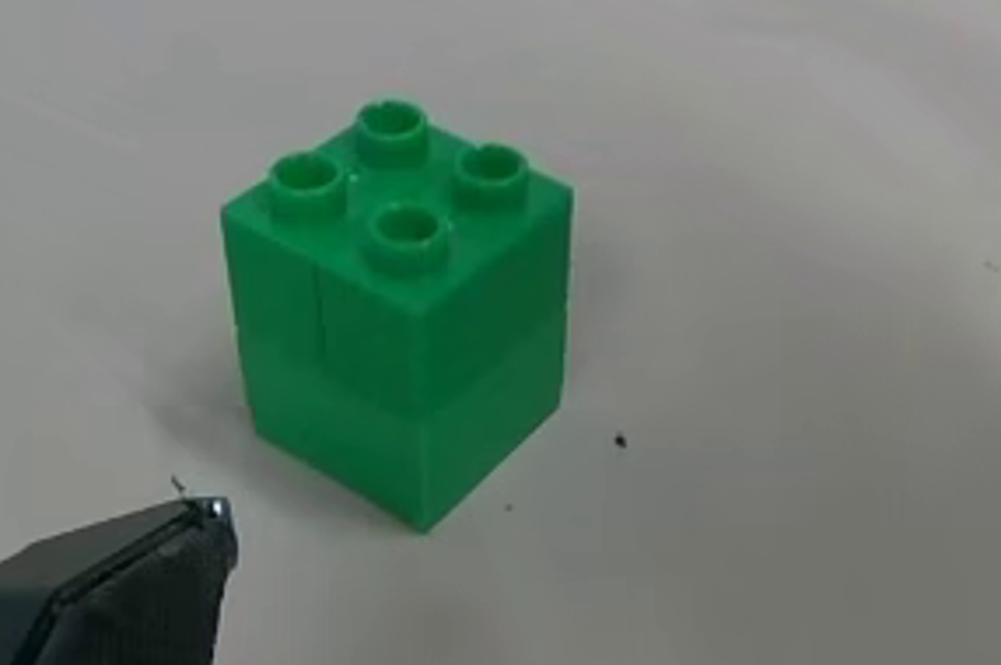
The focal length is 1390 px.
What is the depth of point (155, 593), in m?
0.09
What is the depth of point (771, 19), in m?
0.28
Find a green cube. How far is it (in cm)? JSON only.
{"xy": [400, 306], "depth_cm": 15.6}
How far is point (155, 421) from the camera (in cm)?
19.1
